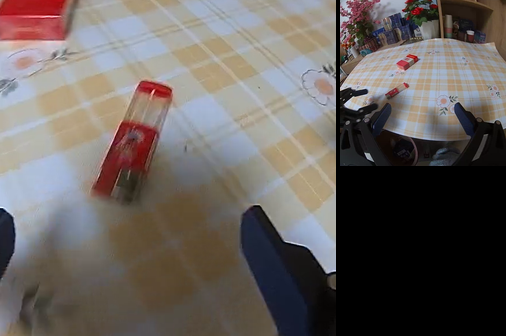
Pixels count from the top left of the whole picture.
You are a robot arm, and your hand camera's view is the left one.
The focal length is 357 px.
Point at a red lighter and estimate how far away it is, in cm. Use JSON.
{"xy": [135, 140], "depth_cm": 19.3}
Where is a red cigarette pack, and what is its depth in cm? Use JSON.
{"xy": [38, 10], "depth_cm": 25.2}
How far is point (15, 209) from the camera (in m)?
0.175
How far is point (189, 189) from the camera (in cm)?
18.6
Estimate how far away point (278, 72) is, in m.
0.251
